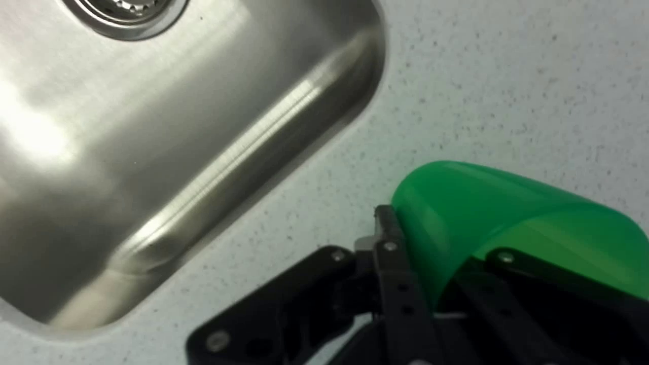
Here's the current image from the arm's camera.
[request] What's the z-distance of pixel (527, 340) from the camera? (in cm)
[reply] 7.7cm
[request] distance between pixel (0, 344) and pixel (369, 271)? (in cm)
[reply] 23.2cm
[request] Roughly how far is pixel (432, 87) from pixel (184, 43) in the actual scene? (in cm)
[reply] 23.3cm
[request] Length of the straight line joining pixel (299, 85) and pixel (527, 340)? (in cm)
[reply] 27.4cm
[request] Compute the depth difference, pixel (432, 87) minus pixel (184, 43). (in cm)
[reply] -13.2cm
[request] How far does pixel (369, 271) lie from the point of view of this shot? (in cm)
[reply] 12.2cm
